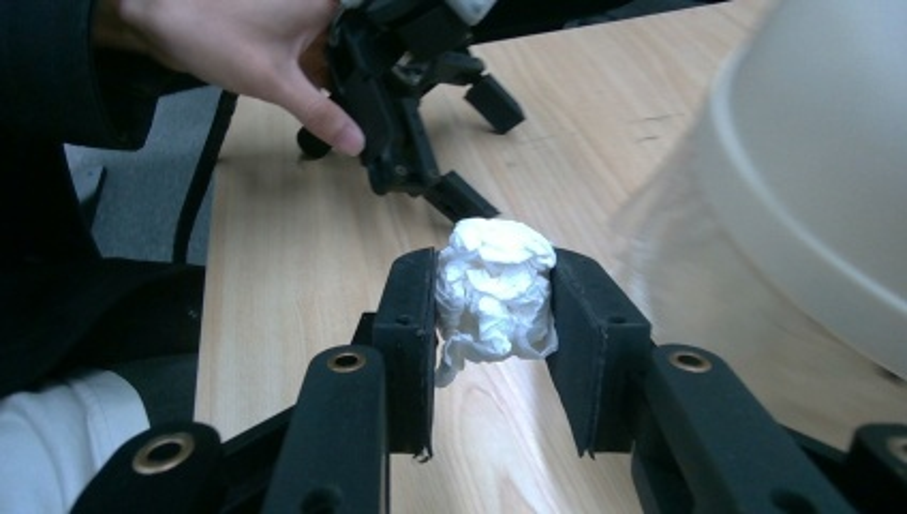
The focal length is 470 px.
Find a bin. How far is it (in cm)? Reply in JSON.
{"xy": [835, 183], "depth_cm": 8.7}
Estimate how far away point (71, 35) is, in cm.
18.6
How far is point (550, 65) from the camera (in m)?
0.391
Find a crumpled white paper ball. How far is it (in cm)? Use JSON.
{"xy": [495, 288], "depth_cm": 9.3}
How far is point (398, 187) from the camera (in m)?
0.232
